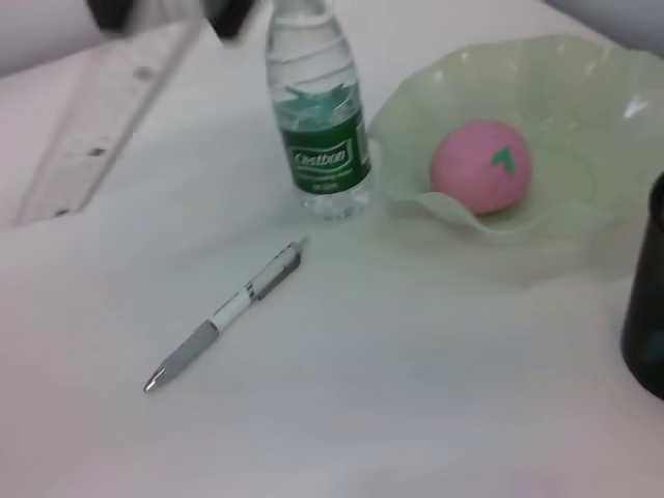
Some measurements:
[request] What's the distance to pixel (67, 474) from the camera position?
[reply] 0.349 m
[request] Depth of pixel (397, 127) from the viewer?
[reply] 0.459 m
[request] Is pixel (58, 371) nearer the camera than pixel (538, 166), or is it the reverse?
[reply] pixel (58, 371)
